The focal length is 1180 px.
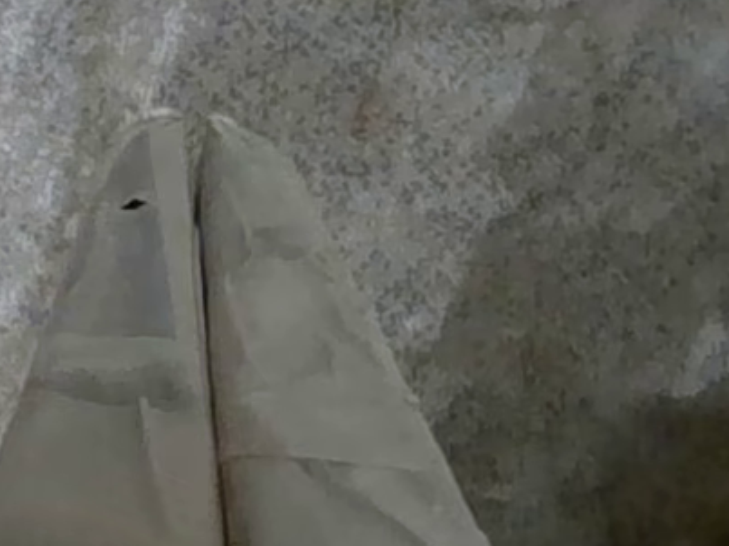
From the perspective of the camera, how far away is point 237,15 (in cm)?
50.0

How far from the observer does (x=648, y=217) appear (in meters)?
0.554

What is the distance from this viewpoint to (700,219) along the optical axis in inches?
21.97

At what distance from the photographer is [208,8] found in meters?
0.497

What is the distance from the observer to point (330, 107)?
0.516 meters

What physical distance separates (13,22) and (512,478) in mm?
305

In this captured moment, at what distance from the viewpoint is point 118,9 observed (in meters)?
0.489

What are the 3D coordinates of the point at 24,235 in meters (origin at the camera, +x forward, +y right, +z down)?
(0.502, -0.150, -0.016)

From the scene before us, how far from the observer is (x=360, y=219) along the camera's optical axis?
1.735 ft

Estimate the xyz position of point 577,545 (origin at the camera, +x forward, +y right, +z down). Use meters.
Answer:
(0.583, 0.092, 0.125)

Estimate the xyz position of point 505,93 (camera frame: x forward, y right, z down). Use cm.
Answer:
(52.9, 5.7, -7.7)

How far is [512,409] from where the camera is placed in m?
0.563

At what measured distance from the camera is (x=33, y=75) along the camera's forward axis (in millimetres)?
488
